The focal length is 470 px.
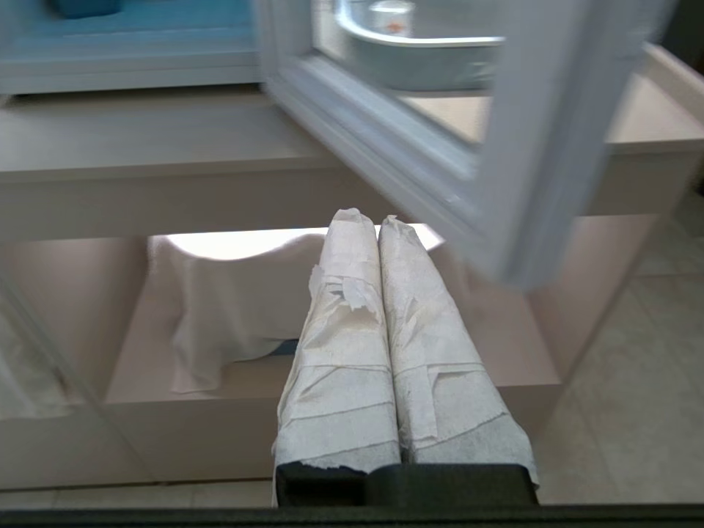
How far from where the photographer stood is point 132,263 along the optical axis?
95.4 centimetres

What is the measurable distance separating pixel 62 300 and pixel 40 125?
0.30m

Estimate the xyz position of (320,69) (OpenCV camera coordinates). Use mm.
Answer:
(-31, -184, 450)

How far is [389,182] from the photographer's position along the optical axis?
385 mm

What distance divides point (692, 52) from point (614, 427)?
1.42m

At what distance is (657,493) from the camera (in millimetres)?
1089

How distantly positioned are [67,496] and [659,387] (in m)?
1.49

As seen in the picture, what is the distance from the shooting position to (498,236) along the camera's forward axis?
0.30m

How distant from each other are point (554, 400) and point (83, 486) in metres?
1.05

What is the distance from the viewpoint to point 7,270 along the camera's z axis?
592 millimetres

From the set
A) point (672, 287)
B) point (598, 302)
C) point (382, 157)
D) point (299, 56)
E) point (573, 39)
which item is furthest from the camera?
point (672, 287)

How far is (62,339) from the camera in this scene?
70.9 centimetres

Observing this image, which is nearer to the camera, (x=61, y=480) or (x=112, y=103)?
(x=112, y=103)

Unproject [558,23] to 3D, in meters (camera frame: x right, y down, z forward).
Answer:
(0.096, -0.112, 0.225)

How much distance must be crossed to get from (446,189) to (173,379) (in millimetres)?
690

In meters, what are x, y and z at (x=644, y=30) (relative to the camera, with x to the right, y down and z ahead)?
(0.129, -0.103, 0.214)

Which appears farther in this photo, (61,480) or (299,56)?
(61,480)

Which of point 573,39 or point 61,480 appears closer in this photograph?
point 573,39

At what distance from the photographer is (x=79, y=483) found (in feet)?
3.46

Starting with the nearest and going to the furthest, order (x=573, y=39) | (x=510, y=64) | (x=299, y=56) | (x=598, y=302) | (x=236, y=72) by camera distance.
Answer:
(x=573, y=39), (x=510, y=64), (x=299, y=56), (x=236, y=72), (x=598, y=302)

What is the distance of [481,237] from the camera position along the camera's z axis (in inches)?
12.63

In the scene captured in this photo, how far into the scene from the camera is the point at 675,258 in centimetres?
157.3

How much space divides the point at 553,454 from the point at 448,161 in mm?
1050
